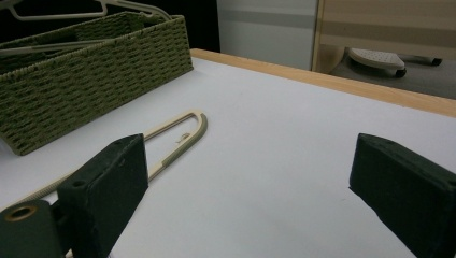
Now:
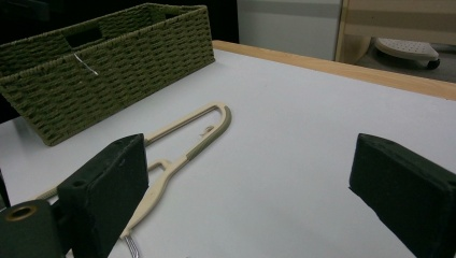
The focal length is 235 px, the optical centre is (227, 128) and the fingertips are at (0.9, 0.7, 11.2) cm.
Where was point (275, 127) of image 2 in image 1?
[250, 133]
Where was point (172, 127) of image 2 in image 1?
[149, 135]
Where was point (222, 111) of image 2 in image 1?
[198, 118]
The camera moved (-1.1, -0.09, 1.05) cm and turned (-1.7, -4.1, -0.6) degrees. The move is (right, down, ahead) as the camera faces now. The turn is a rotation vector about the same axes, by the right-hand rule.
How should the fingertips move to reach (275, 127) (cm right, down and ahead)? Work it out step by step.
Match in image 1: (250, 133)
Lens distortion: small
With the camera's turn undone = (250, 133) rotated by (1.7, 4.1, 0.6) degrees = (267, 126)
Shift in x = 267 - 275 = -8 px, too small to triangulate
Depth by eye ≈ 33.5 cm
Right of the camera = (x - centre x) · depth / focal length = (275 - 227) · 33.5 / 235 = 6.8 cm
Down from the camera = (y - centre y) · depth / focal length = (127 - 128) · 33.5 / 235 = -0.1 cm
Offset = (right, down, depth) - fingertips = (6.8, -0.1, 33.5) - (0.9, 0.7, 11.2) = (5.9, -0.8, 22.3) cm
Between the fingers? no
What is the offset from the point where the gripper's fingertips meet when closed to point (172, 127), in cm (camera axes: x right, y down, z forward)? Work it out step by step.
Match in image 1: (149, 135)
Lens distortion: small
With the camera's turn undone = (149, 135) rotated by (1.7, 4.1, 0.6) degrees = (167, 127)
Shift in x = 167 - 172 = -5 px, too small to triangulate
Depth by eye ≈ 36.1 cm
Right of the camera = (x - centre x) · depth / focal length = (172 - 227) · 36.1 / 235 = -8.4 cm
Down from the camera = (y - centre y) · depth / focal length = (127 - 128) · 36.1 / 235 = -0.2 cm
Offset = (right, down, depth) - fingertips = (-8.4, -0.2, 36.1) - (0.9, 0.7, 11.2) = (-9.3, -0.9, 24.9) cm
Between the fingers? no
